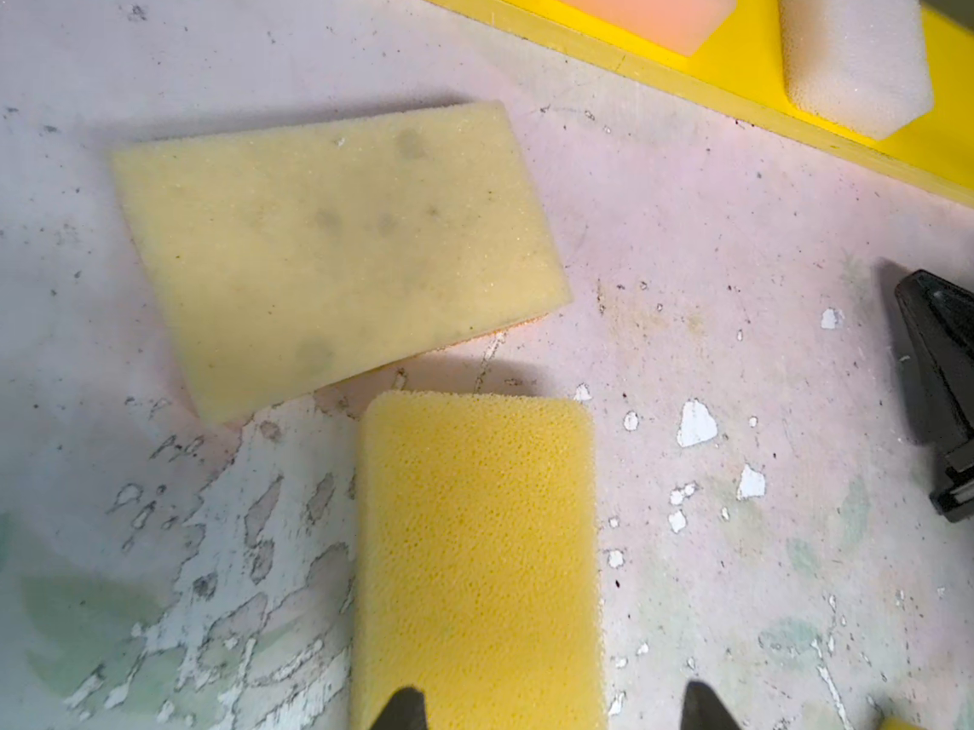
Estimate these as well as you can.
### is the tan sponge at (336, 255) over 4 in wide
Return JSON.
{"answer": false}

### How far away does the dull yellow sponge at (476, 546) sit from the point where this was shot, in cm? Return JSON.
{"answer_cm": 16.1}

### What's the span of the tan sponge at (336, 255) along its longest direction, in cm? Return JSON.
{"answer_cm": 11.3}

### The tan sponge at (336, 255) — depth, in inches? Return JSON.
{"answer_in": 6.4}

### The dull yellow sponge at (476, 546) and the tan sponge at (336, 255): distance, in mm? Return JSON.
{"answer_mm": 86}

